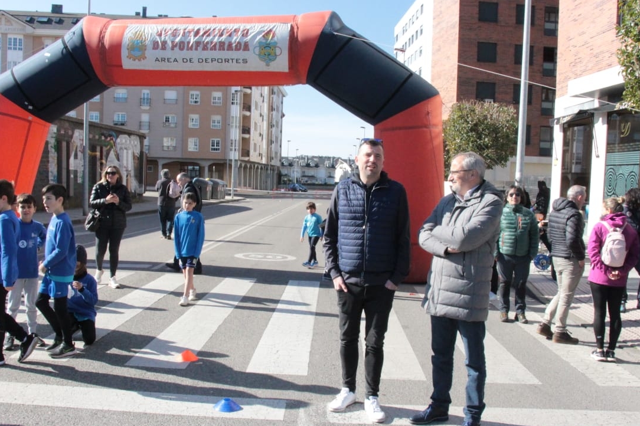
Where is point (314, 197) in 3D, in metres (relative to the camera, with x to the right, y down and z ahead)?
(-0.60, -1.59, 62.26)

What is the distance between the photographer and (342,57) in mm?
9764

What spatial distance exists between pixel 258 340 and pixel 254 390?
59.1 inches

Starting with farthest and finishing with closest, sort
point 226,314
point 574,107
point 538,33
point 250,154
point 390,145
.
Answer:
point 250,154 → point 538,33 → point 574,107 → point 390,145 → point 226,314

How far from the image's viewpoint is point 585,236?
57.5ft

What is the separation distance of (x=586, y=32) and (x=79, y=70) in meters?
13.4

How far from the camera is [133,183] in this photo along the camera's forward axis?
34073mm

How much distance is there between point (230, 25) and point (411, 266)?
204 inches

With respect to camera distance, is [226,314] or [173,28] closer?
[226,314]

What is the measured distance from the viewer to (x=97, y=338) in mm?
5907

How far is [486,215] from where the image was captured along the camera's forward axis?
3.76 m

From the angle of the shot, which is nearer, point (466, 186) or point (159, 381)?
point (466, 186)

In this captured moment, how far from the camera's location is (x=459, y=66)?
1689 inches

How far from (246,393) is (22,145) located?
8.39 meters

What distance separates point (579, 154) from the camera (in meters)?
17.4

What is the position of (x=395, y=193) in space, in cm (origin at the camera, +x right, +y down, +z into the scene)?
(54, -14, 420)

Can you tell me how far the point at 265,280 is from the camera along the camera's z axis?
32.4 feet

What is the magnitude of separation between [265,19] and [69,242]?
6.33 meters

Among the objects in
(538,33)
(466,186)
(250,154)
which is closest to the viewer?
(466,186)

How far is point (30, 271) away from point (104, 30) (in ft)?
21.4

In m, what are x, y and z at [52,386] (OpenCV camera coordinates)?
(-2.09, 1.36, 4.54)

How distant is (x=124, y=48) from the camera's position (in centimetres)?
1018
